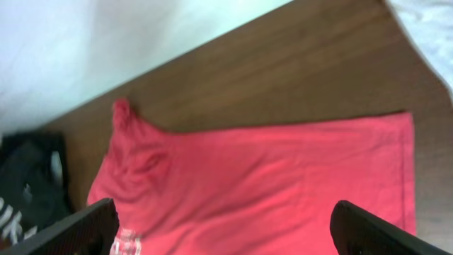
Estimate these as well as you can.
**Question:** In the approach direction, what's the distance between the fingertips and the cloth at (233, 191)? No need to be exact. Don't use digits.
**Answer:** Two hundred eighty-nine millimetres.

**Question:** do i go right to grab the cloth at (233, 191)?
**Answer:** Yes.

